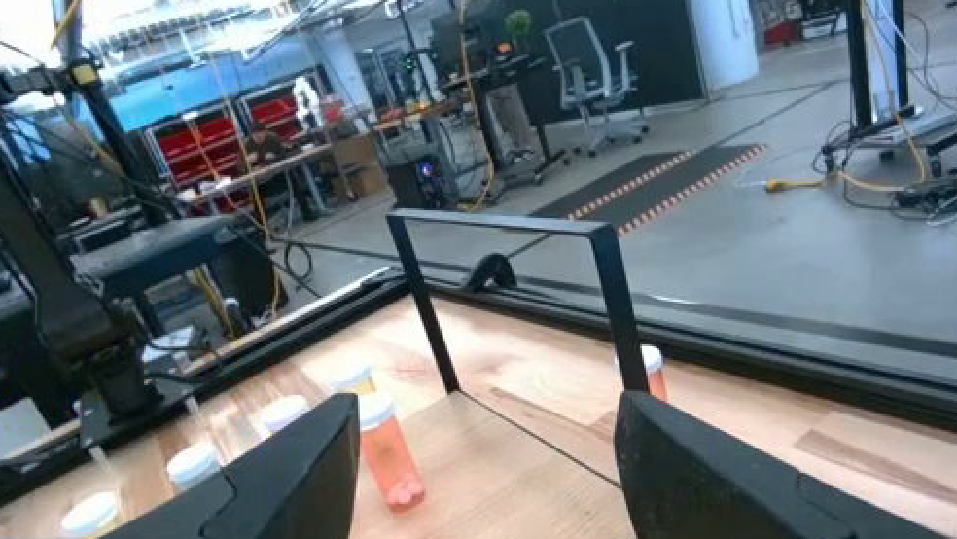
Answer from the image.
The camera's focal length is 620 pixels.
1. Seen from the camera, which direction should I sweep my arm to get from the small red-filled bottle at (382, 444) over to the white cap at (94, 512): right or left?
left
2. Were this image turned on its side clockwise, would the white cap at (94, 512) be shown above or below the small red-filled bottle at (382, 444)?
above
